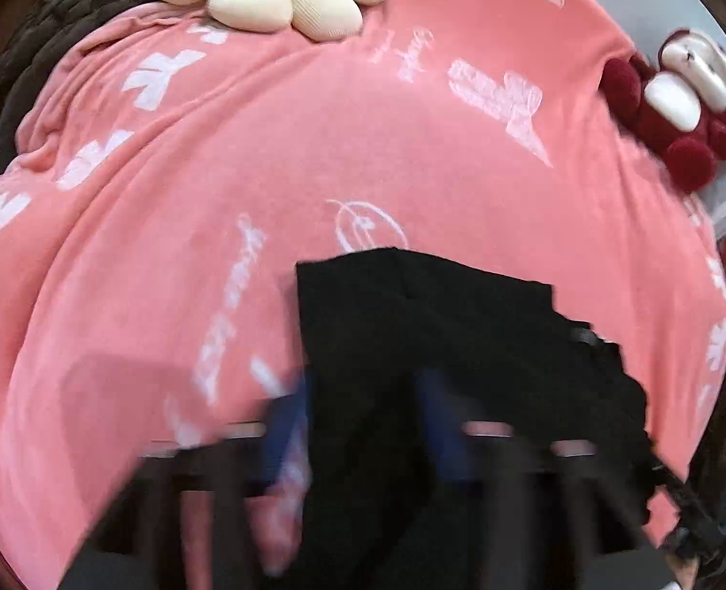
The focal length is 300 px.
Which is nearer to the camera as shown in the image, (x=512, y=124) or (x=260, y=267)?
(x=260, y=267)

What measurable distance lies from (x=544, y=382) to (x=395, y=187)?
0.175 metres

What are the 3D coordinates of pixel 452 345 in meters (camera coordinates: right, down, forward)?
(0.048, 0.027, 0.153)

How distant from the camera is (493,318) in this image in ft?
0.583

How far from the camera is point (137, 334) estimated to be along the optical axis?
0.123 m

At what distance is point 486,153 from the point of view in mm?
315

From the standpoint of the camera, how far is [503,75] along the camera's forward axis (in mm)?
461

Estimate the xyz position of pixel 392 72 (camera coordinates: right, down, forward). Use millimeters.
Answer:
(43, -344, 366)

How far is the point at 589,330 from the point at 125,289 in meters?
0.351

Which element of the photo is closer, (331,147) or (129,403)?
(129,403)

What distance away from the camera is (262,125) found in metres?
0.217

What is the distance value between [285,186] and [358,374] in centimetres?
13.2

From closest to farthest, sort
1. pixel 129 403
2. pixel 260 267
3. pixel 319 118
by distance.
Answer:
pixel 129 403, pixel 260 267, pixel 319 118

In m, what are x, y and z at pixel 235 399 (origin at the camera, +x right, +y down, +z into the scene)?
(-0.060, 0.048, 0.124)

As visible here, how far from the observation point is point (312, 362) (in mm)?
138

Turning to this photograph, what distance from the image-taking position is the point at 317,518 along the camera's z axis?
101 mm

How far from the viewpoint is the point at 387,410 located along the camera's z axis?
0.428 feet

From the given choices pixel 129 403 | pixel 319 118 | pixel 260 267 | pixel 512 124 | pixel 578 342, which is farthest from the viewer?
pixel 512 124

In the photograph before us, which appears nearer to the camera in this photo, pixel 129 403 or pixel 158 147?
pixel 129 403

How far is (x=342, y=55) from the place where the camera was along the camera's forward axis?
13.97 inches

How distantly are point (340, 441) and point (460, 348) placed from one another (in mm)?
79

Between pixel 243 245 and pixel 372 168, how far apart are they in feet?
0.392

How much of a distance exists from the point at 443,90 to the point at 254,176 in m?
0.381
